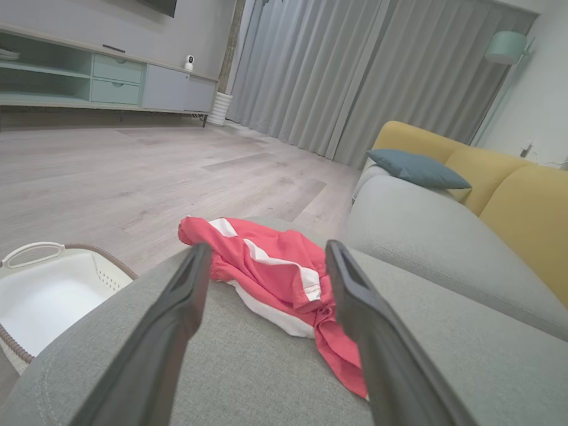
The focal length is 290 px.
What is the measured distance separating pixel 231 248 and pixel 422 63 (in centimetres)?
383.9

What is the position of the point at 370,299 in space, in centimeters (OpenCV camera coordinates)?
(2.3, 2.3, 7.7)

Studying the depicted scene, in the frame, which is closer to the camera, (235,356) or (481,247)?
(235,356)

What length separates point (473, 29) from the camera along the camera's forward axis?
3.152 metres

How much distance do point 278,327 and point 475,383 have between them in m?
0.219

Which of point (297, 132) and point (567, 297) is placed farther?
point (297, 132)

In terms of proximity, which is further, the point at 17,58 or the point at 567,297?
the point at 17,58

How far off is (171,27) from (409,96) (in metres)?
2.652

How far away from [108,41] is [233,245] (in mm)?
2493

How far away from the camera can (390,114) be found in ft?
11.782

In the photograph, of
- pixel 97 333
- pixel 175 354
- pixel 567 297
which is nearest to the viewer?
pixel 175 354

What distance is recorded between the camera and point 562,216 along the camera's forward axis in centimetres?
96.8

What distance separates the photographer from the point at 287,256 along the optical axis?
1.170 ft

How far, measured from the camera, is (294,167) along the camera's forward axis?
8.993 ft

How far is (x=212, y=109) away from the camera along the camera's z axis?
325.5 cm

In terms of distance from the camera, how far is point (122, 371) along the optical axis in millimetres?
56

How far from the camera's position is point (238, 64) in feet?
12.754

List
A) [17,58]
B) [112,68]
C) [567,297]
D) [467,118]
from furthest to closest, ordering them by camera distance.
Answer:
[467,118] > [112,68] > [17,58] > [567,297]

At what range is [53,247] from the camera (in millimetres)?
577

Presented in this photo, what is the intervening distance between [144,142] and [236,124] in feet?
7.064

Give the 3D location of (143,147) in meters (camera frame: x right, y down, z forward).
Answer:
(-0.921, -0.430, 1.856)

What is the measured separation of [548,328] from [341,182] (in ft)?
7.356

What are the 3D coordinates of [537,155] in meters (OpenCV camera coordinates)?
(1.627, -0.367, 1.909)
